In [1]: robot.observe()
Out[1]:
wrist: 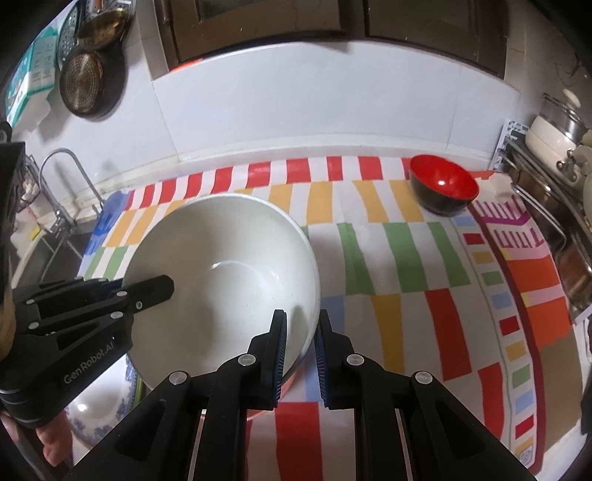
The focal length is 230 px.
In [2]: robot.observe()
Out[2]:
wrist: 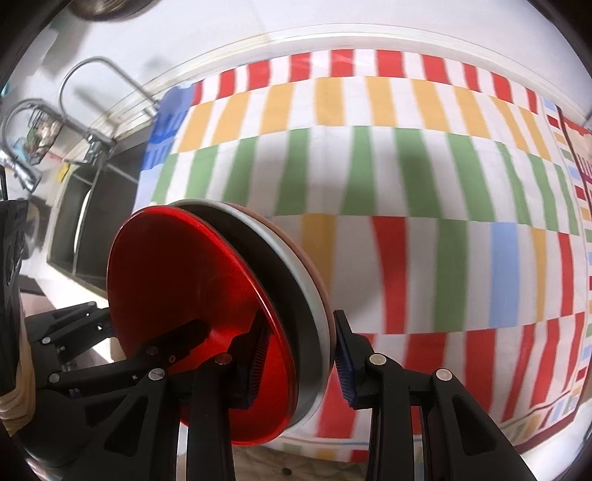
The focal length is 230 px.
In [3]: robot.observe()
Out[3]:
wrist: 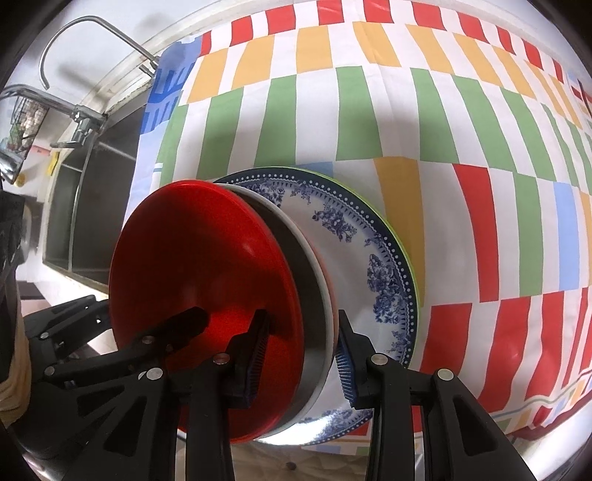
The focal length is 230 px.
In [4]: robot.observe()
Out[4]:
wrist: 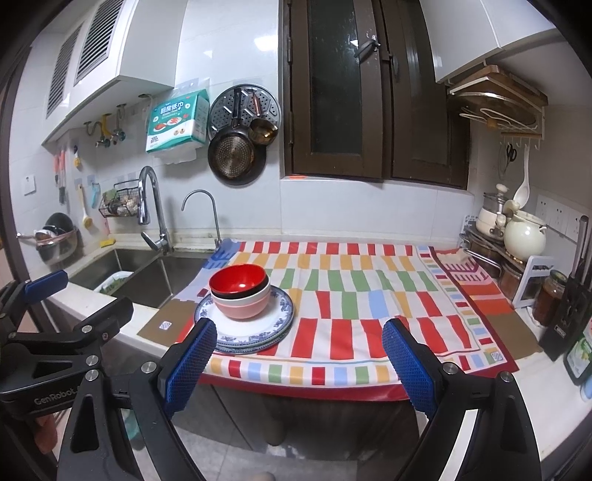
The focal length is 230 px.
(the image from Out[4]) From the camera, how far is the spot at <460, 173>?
0.725 metres

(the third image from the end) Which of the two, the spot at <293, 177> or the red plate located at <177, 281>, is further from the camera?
The spot at <293, 177>

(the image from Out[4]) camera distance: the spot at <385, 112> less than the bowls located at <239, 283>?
No

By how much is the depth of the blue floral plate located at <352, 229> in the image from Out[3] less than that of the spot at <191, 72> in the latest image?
0.480 metres

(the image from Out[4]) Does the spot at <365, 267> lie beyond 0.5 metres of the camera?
Yes

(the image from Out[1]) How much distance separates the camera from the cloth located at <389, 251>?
0.281 metres

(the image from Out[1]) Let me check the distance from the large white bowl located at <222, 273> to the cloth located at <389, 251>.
0.210 metres

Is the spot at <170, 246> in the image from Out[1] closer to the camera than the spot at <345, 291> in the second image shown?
Yes

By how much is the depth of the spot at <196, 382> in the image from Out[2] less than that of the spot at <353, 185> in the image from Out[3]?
0.099 metres

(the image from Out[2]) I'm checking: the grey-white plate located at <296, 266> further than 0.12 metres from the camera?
No

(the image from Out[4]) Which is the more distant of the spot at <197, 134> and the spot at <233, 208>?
The spot at <233, 208>

